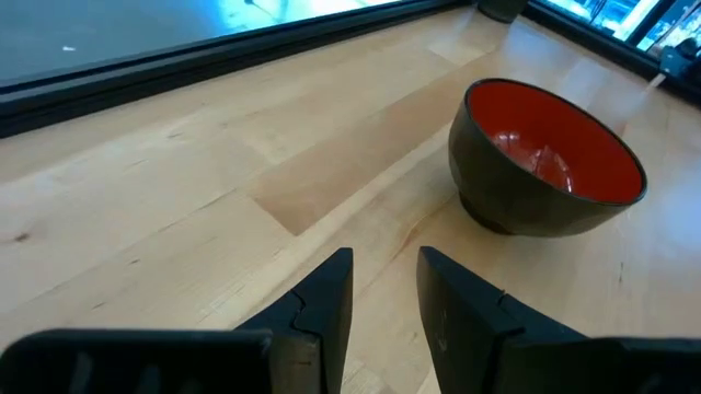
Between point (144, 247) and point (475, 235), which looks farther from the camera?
point (475, 235)

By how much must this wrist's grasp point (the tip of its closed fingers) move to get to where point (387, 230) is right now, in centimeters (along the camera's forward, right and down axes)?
(11.3, 1.1, 0.0)

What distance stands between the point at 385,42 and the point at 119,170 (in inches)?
12.35

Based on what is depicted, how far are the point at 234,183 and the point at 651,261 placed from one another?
1.023 feet

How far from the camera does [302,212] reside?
0.21 meters

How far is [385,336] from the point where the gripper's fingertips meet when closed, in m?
0.08

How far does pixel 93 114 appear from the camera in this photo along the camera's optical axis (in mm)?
222

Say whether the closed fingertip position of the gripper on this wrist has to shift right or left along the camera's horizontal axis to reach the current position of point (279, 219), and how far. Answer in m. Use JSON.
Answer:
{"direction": "left", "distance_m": 0.053}

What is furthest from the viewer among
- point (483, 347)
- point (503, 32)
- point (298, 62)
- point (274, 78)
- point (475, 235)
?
point (503, 32)

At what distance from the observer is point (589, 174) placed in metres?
0.24

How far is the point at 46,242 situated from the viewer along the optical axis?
164 mm

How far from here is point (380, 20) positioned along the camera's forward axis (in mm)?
426

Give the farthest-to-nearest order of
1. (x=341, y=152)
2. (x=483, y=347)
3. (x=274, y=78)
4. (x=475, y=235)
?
(x=274, y=78) → (x=341, y=152) → (x=475, y=235) → (x=483, y=347)

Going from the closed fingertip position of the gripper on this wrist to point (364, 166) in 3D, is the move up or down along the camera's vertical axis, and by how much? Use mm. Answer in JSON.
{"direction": "up", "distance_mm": 43}

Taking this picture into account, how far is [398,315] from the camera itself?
18.7cm

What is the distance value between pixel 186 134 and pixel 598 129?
0.28 m

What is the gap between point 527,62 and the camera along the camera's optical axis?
48.9 centimetres

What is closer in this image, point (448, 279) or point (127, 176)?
point (448, 279)

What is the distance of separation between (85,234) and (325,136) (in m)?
0.16

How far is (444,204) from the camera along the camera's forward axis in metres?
0.25

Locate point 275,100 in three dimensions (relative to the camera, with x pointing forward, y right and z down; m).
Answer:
(0.281, -0.062, -0.080)

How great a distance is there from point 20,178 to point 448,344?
22.3 centimetres

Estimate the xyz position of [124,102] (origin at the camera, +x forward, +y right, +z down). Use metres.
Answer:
(0.234, -0.153, -0.065)

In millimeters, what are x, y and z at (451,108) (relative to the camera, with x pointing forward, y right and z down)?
(347, 96, -90)

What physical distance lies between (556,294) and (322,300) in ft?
0.69

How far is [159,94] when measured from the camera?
24.9 centimetres

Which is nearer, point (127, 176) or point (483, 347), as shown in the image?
point (483, 347)
